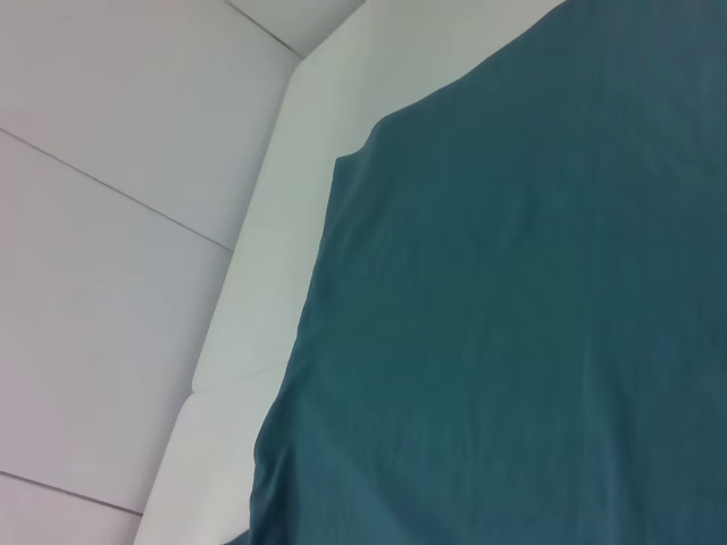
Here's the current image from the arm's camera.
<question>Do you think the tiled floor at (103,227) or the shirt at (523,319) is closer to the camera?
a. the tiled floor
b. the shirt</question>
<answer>b</answer>
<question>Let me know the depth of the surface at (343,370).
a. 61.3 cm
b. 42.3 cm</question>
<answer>a</answer>
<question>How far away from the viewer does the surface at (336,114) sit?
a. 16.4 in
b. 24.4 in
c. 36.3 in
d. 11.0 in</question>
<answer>c</answer>
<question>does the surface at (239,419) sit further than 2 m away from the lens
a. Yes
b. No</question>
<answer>b</answer>
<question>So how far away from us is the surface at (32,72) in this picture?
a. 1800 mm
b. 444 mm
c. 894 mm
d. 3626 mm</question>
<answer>c</answer>
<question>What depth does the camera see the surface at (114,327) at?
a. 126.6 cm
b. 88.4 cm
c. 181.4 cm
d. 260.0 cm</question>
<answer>b</answer>
